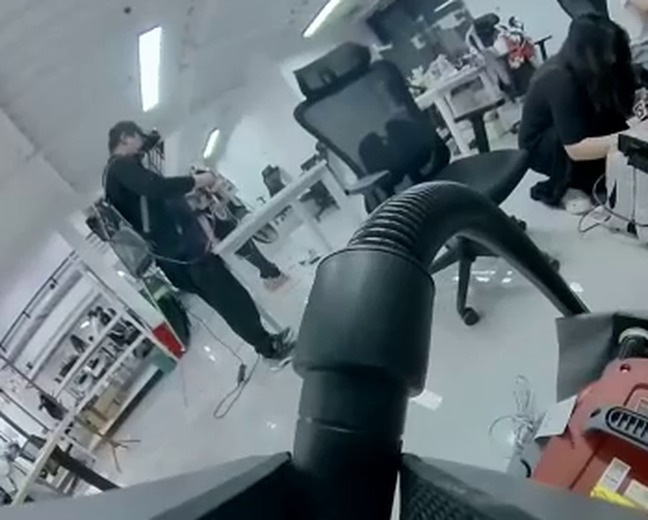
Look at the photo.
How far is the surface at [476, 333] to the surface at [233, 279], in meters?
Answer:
about 1.158 m
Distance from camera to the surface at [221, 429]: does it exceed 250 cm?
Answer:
nope
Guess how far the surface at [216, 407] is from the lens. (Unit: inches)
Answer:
about 65.3 in
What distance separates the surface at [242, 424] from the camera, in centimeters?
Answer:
about 132.2 cm
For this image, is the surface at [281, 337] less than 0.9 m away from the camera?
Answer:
nope
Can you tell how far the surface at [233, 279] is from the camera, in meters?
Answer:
about 1.421 m
